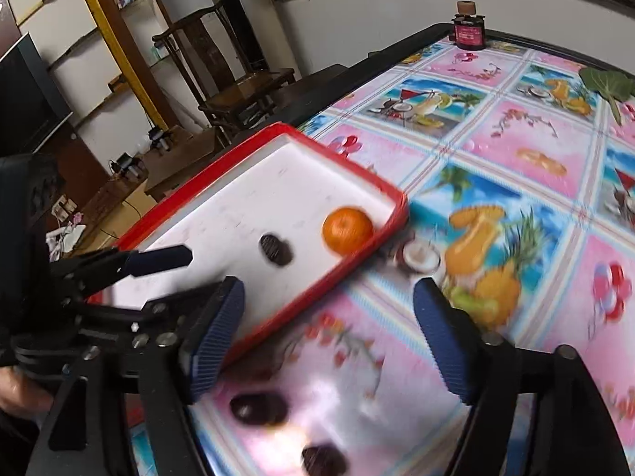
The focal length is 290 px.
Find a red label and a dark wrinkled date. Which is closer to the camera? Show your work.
Red label: pixel (469, 30), depth ≈ 38.2 cm
Dark wrinkled date: pixel (275, 249), depth ≈ 21.4 cm
Depths: 21.4 < 38.2
Closer to the camera: dark wrinkled date
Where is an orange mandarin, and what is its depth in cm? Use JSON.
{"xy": [347, 231], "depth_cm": 19.1}
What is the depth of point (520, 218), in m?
0.19
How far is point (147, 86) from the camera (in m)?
1.48
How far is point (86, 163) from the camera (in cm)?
144.3
